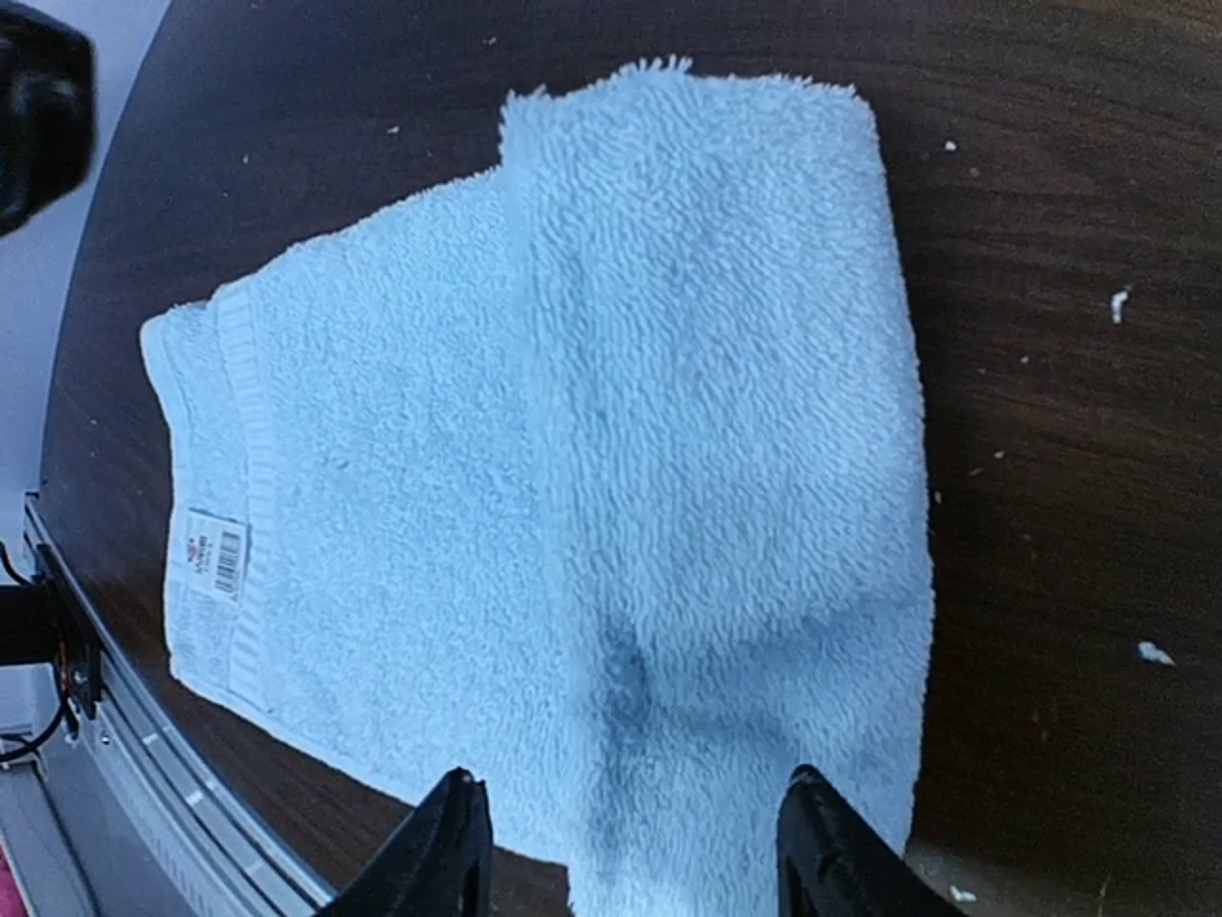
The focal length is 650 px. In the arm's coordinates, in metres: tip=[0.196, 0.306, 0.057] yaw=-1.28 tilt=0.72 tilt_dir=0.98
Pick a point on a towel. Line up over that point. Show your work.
Towel: at (396, 553)
Spot straight below the gripper: (691, 757)
Gap right in the picture: about -0.086 m
Gap up in the picture: about 0.038 m
Picture right, in the arm's axes = (cos(yaw), sin(yaw)) = (cos(-1.28), sin(-1.28)) = (0.287, -0.958)
Picture up, in the arm's axes = (-sin(yaw), cos(yaw)) = (0.958, 0.287)
Move = gap right * picture right + gap up * picture up = -0.086 * (0.287, -0.958) + 0.038 * (0.958, 0.287) = (0.012, 0.093) m
Target = tip + move = (0.196, 0.306) + (0.012, 0.093) = (0.208, 0.399) m
Distance to move = sqrt(0.012^2 + 0.093^2) = 0.094 m
Lined up already (within 0.02 m)? 0.094 >= 0.02, so no
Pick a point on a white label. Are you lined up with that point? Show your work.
White label: at (214, 549)
Spot straight below the gripper: (691, 757)
Gap right in the picture: about -0.195 m
Gap up in the picture: about 0.036 m
Picture right, in the arm's axes = (cos(yaw), sin(yaw)) = (cos(-1.28), sin(-1.28)) = (0.287, -0.958)
Picture up, in the arm's axes = (-sin(yaw), cos(yaw)) = (0.958, 0.287)
Move = gap right * picture right + gap up * picture up = -0.195 * (0.287, -0.958) + 0.036 * (0.958, 0.287) = (-0.021, 0.197) m
Target = tip + move = (0.196, 0.306) + (-0.021, 0.197) = (0.175, 0.503) m
Distance to move = sqrt((-0.021)^2 + 0.197^2) = 0.198 m
Lined up (within 0.02 m)? 0.198 >= 0.02, so no
